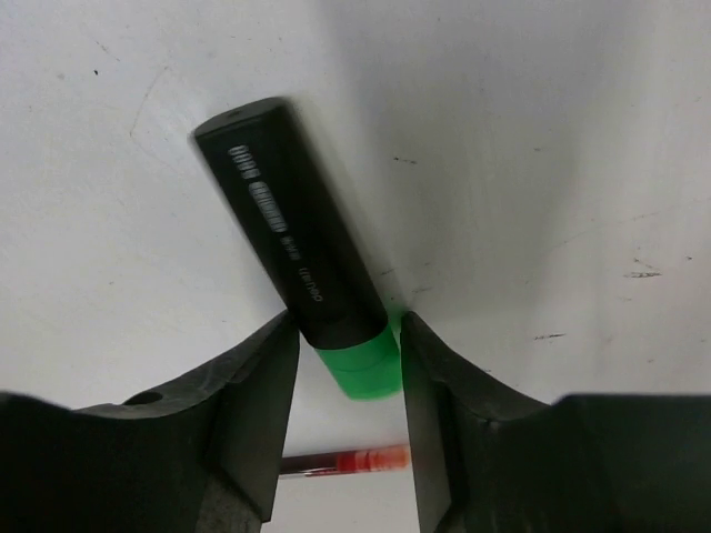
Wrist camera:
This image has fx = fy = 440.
Query: What's the spatial distance between the surface at (x=368, y=492) and the surface at (x=259, y=261), in cm? Roughly is fine. Answer in a sentence.
Result: As the crow flies, the surface at (x=368, y=492) to the surface at (x=259, y=261) is 19 cm.
Query: 9 cm — is the surface at (x=122, y=384) closer than that to the camera?
Result: No.
Query: Camera-to-surface at (x=148, y=191) range, in cm? Roughly is fine. Answer in a sentence.
Result: Looking through the camera, the surface at (x=148, y=191) is about 12 cm away.
Query: Could you tell me how far apart the surface at (x=470, y=48) and the surface at (x=246, y=173) really are, in cm? Roughly is fine. Answer in a sentence.
Result: As the crow flies, the surface at (x=470, y=48) to the surface at (x=246, y=173) is 6 cm.
Query: If I'm looking through this camera, how far away is the surface at (x=368, y=492), in cm? Roughly is fine. Answer in a sentence.
Result: The surface at (x=368, y=492) lies at roughly 26 cm from the camera.
Query: How far is the surface at (x=122, y=384) located from the surface at (x=148, y=191), in cm? Roughly is fine. Answer in a sentence.
Result: The Euclidean distance from the surface at (x=122, y=384) to the surface at (x=148, y=191) measures 11 cm.
